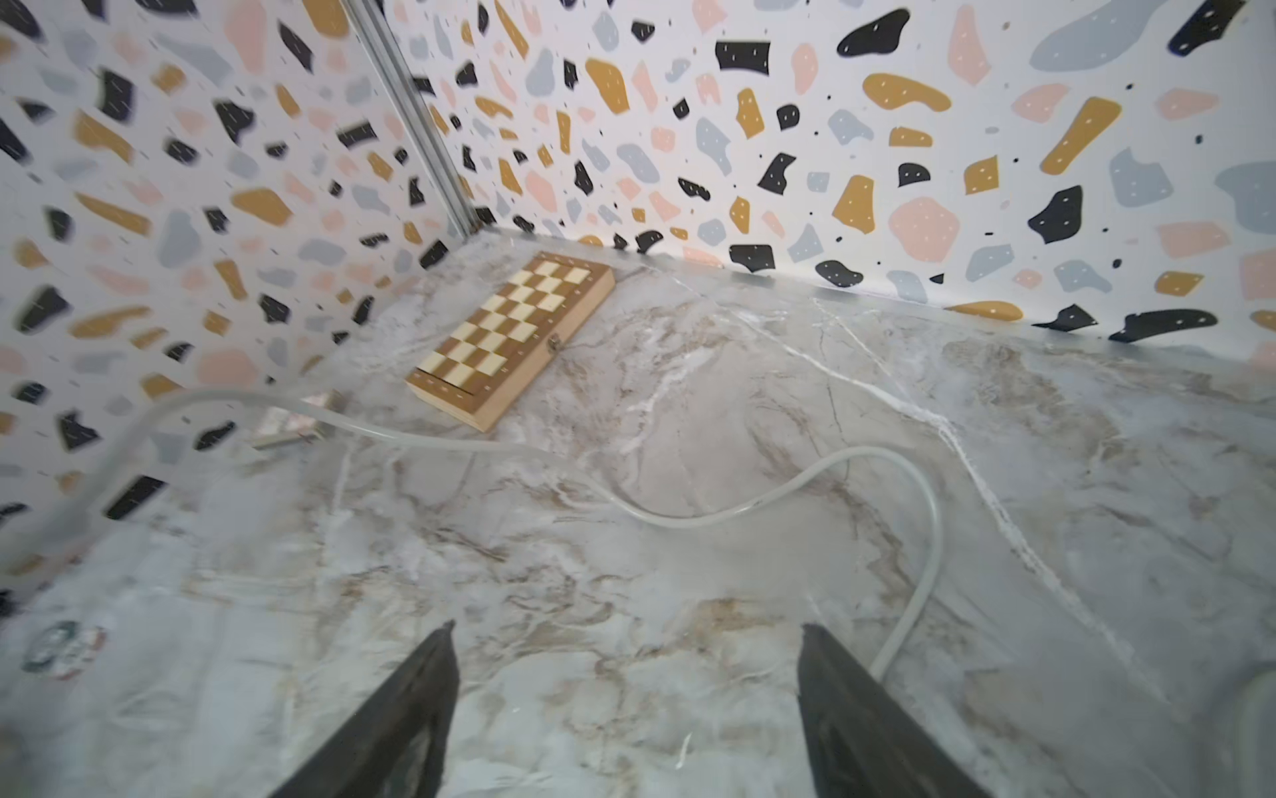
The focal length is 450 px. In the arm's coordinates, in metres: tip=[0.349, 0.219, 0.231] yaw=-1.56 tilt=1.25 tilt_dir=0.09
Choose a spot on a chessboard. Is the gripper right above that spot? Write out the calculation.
Chessboard: at (511, 338)
Going straight down, the gripper lands at: (718, 786)
Offset right in the picture ~ -0.177 m
Offset up in the picture ~ 0.358 m
Picture right, in the arm's axes = (cos(yaw), sin(yaw)) = (cos(-1.56), sin(-1.56)) = (0.011, -1.000)
Picture up, in the arm's axes = (-sin(yaw), cos(yaw)) = (1.000, 0.011)
Move = offset right * picture right + offset up * picture up = -0.177 * (0.011, -1.000) + 0.358 * (1.000, 0.011) = (0.356, 0.181) m
Goal = tip + move = (0.349, 0.219) + (0.356, 0.181) = (0.705, 0.400) m
Distance to move = sqrt(0.356**2 + 0.181**2) = 0.399 m
Lined up (within 0.02 m)? 0.399 >= 0.02, so no
